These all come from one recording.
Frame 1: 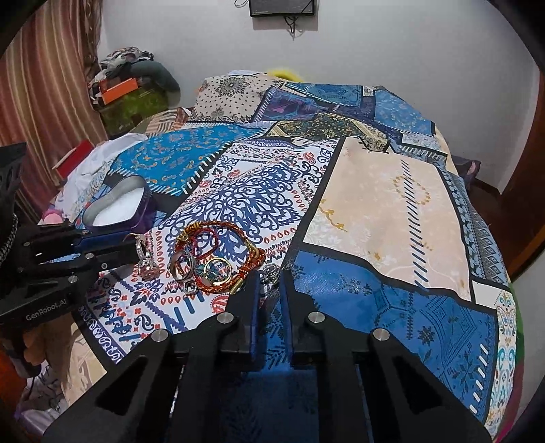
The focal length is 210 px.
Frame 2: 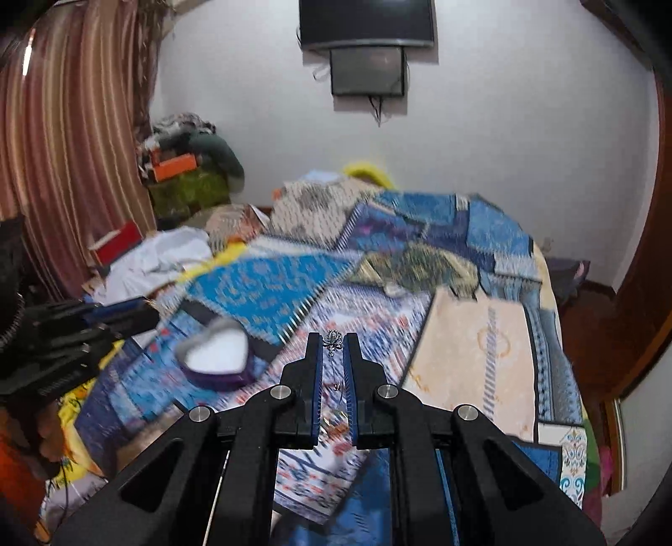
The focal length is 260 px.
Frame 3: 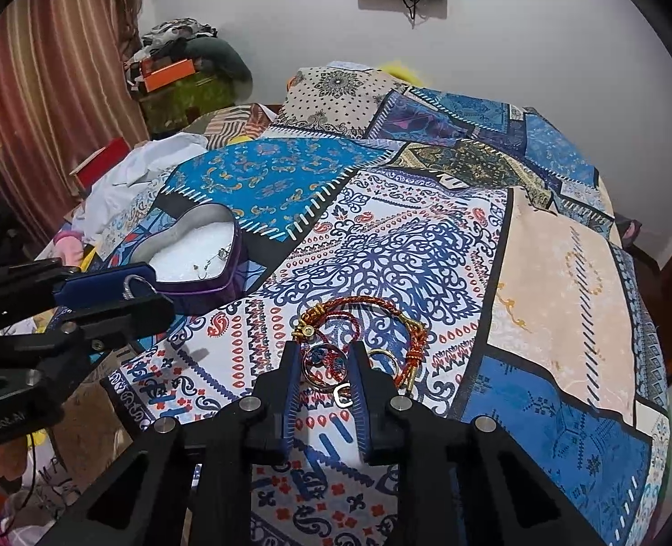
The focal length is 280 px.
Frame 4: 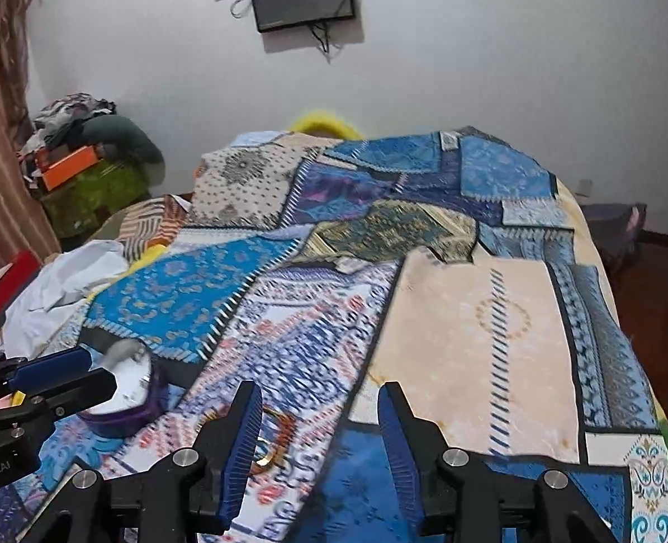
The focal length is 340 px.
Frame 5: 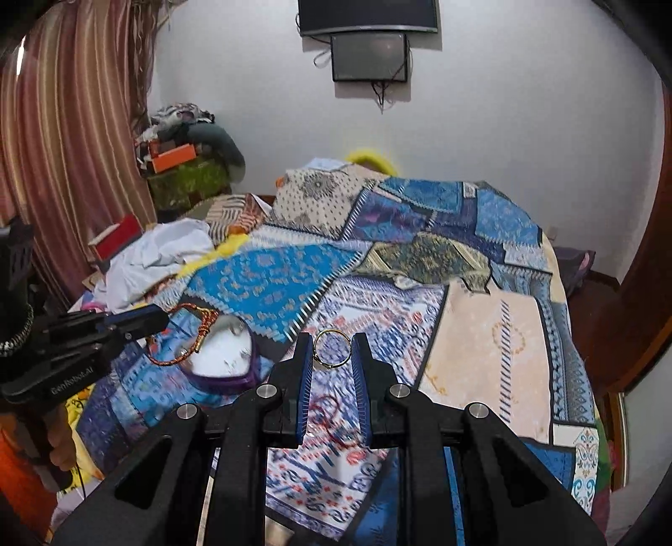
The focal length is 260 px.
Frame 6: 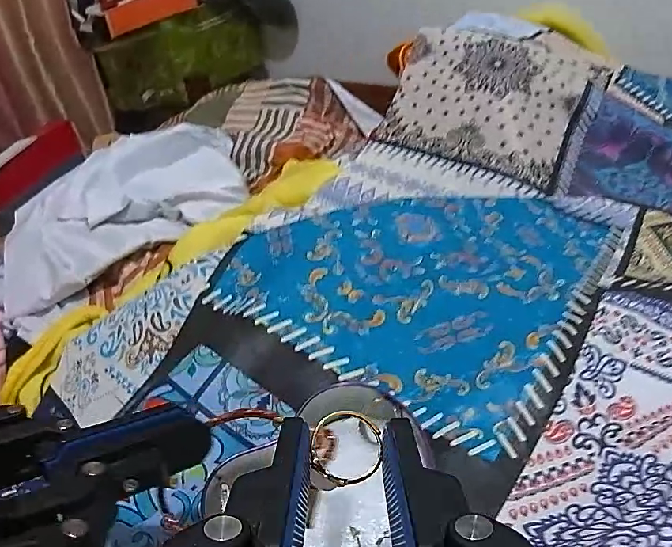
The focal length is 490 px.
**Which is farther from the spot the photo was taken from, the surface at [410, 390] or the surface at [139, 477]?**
The surface at [410, 390]

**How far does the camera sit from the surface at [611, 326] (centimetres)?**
Approx. 24.7 cm

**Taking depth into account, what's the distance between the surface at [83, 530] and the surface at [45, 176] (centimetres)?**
Approx. 111.9 cm

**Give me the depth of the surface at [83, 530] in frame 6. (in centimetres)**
Approx. 10.1 cm

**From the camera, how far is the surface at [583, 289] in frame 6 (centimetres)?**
Approx. 27.8 cm

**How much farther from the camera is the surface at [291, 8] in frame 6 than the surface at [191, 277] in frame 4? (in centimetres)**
110.2 cm

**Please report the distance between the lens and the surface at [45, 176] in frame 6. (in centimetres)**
Approx. 98.8 cm

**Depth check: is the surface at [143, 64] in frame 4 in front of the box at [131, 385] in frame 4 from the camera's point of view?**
No

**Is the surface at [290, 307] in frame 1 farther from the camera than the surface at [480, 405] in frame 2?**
No

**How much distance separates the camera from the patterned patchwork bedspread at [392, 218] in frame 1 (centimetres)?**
Approx. 17.7 cm

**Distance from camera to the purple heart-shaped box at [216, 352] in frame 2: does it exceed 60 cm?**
No

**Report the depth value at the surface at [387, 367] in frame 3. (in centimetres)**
Approx. 12.5 cm

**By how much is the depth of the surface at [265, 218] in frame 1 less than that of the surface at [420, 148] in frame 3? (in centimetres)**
21.7 cm

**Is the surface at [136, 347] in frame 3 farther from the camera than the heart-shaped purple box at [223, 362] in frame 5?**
No

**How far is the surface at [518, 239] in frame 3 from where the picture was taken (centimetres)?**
Approx. 18.8 cm

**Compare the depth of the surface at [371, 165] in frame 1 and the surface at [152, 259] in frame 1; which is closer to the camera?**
The surface at [152, 259] in frame 1

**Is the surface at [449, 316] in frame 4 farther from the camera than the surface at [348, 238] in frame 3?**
Yes

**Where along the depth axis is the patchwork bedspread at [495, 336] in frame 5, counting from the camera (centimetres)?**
Approx. 27.5 cm

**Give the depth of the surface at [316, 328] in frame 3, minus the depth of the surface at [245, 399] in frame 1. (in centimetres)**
7.5 cm

